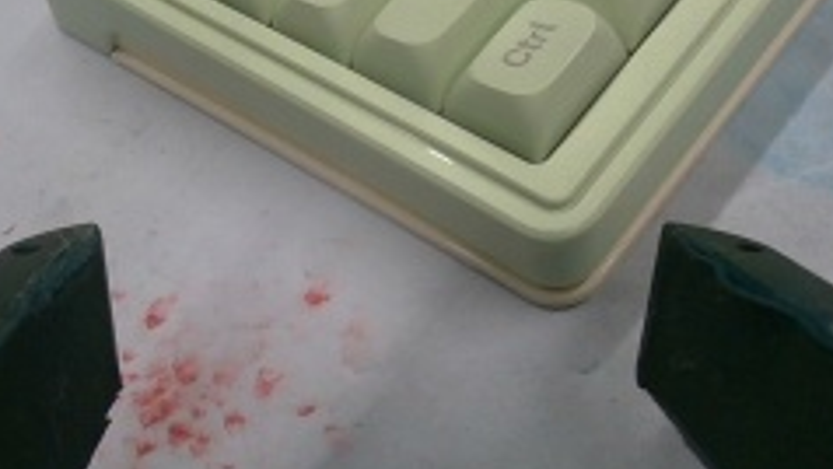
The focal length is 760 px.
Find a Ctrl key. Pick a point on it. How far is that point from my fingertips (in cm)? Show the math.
Where the fingertips would meet: at (373, 289), depth ≈ 10.8 cm
Ctrl key: at (537, 75), depth ≈ 10.6 cm
Forward = object depth - fingertip depth = 10.6 - 10.8 = -0.2 cm
Right of the fingertips ≈ 2.3 cm
Down from the fingertips ≈ -3.0 cm
Distance = sqrt(forward^2 + right^2 + down^2) = sqrt((-0.2)^2 + 2.3^2 + (-3.0)^2) = 3.8 cm
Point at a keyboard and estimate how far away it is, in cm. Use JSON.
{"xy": [491, 57], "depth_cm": 11.0}
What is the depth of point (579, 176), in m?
0.106
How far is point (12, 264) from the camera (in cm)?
9.2
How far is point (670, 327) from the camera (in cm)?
9.5
